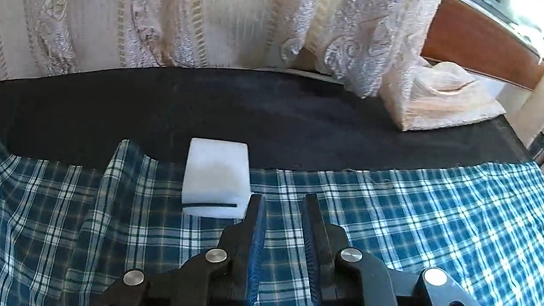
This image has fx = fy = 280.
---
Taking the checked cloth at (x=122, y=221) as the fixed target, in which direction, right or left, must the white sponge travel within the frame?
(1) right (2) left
2
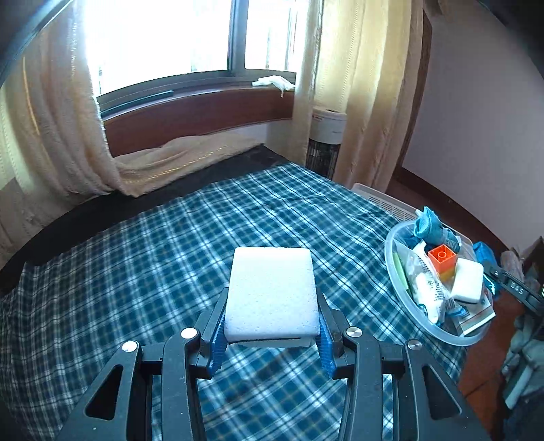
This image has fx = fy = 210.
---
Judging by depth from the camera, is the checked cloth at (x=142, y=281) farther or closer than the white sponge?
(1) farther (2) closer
1
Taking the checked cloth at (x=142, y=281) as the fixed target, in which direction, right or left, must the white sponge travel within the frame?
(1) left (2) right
1
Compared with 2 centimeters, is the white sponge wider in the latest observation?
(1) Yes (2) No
1
